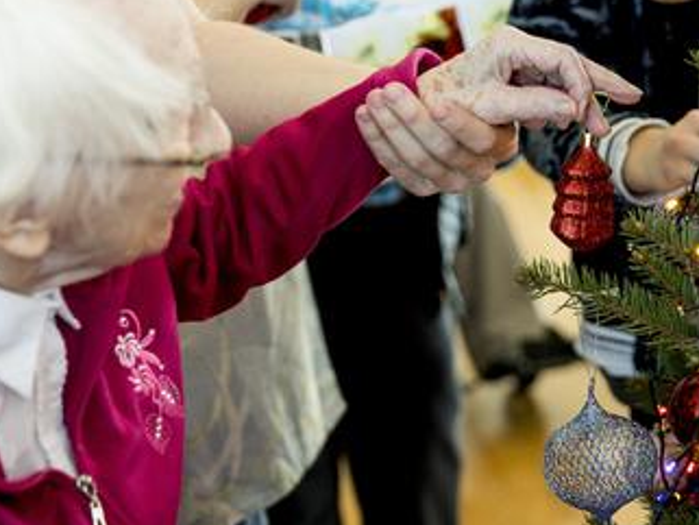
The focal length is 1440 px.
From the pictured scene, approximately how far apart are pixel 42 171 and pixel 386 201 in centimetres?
120

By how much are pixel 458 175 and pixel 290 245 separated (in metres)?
0.16

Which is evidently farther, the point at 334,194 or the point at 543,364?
the point at 543,364

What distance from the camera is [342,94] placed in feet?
3.73

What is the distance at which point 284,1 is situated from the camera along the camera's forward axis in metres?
1.57

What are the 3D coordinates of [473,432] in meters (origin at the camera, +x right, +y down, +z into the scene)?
(0.26, 0.36, 3.06)

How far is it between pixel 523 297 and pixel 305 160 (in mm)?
2054

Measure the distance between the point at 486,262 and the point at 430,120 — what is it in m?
2.05

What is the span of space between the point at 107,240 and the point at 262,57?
373 millimetres

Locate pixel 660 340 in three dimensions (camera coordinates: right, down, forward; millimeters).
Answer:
(232, 58, 1071)

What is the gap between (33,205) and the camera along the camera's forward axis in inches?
34.6

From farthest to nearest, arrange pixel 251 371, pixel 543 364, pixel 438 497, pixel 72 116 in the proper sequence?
pixel 543 364 > pixel 438 497 > pixel 251 371 > pixel 72 116

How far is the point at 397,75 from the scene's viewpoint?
111 cm

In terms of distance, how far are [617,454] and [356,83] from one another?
0.37 meters

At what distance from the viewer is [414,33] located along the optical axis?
6.17 feet

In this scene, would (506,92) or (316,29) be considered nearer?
(506,92)

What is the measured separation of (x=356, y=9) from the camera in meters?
1.89

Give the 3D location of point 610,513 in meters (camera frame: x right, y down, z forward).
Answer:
(0.20, 0.19, 1.12)

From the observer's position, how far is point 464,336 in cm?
316

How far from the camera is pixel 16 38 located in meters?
0.85

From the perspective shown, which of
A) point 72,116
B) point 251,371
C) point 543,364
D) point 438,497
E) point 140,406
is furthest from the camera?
point 543,364

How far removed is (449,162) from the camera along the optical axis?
42.8 inches

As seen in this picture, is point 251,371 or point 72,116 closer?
point 72,116
